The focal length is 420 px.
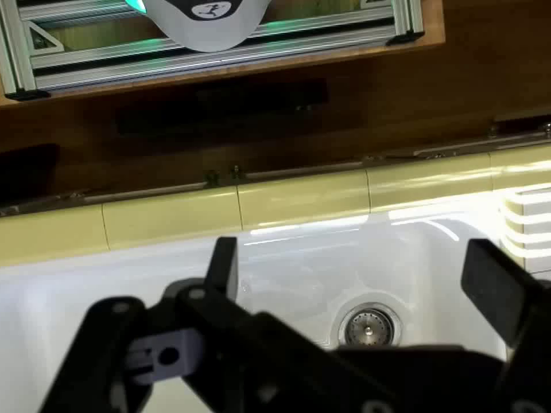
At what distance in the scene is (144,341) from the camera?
107mm

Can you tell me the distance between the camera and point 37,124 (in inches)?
50.25

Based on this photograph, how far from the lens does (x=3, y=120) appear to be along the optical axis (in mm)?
1273

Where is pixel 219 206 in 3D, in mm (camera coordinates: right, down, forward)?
(-55, 0, 410)

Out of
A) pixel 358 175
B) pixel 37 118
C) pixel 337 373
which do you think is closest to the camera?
pixel 337 373

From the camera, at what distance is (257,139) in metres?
1.33

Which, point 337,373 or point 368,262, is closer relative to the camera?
point 337,373

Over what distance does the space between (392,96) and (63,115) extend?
102.0 cm

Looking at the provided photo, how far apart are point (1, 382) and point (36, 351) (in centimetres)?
6.9

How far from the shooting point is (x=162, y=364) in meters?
0.11

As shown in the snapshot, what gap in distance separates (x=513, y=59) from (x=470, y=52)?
0.476 feet

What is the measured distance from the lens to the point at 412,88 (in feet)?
4.41

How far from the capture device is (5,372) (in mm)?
550

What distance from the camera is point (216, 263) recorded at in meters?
0.14

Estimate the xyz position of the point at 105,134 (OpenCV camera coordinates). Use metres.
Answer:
(-0.524, -0.222, 1.294)

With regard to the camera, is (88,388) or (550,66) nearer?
(88,388)

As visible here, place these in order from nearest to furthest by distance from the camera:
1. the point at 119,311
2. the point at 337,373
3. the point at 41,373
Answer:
the point at 337,373 < the point at 119,311 < the point at 41,373

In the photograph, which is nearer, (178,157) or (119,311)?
(119,311)

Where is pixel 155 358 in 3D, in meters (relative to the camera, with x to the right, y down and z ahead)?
(-0.032, 0.041, 0.112)

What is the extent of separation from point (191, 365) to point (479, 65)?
4.884 feet

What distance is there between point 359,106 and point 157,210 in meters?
1.05

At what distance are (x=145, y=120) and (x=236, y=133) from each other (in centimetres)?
27.6

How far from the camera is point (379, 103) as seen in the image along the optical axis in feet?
4.41
